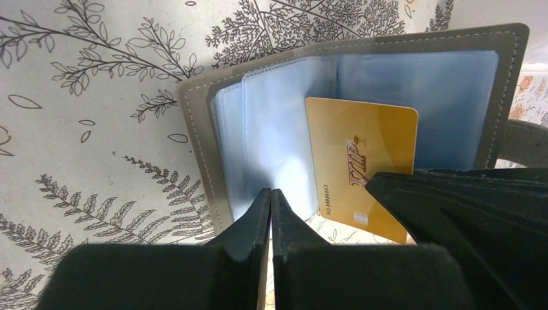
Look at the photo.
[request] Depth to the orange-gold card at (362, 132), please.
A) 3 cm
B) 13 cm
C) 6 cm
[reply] B
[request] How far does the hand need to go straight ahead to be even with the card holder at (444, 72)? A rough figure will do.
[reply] 2 cm
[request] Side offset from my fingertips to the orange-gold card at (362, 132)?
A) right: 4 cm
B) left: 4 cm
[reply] A
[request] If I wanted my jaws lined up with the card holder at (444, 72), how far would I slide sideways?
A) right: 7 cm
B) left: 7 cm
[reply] A
